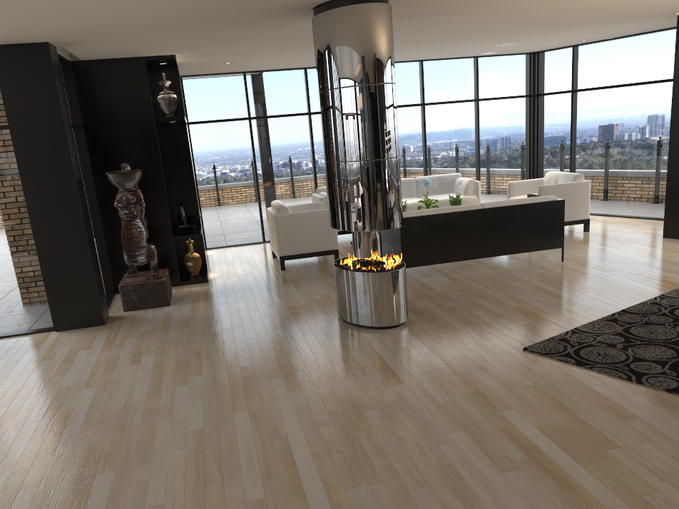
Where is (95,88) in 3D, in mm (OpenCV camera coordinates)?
(-2801, -1901, 7481)

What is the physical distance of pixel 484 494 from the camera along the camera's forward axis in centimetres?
297

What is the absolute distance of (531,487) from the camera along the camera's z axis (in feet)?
9.80

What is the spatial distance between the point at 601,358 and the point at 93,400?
3718 millimetres

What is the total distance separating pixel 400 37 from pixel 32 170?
14.4 ft

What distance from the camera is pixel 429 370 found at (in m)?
4.59

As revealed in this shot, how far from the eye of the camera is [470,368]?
179 inches

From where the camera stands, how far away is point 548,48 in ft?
35.6

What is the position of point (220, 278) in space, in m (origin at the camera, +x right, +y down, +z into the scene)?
(-1.56, 0.32, 8.31)

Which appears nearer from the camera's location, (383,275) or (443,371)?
(443,371)

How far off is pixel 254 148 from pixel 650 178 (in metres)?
6.25

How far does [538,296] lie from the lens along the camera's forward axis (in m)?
6.24

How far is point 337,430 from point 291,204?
24.3 ft

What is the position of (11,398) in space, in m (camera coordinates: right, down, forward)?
(-2.51, 1.10, 4.73)

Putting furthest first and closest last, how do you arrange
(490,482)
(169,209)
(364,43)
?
(169,209)
(364,43)
(490,482)

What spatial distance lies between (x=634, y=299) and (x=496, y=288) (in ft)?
4.46

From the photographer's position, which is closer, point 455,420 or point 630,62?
point 455,420

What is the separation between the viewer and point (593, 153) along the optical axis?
10638mm

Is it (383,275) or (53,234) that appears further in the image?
(53,234)

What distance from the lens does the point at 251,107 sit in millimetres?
10449

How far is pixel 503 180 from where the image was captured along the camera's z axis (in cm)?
1160

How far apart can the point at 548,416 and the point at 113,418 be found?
112 inches

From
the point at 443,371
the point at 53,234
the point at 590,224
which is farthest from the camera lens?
the point at 590,224
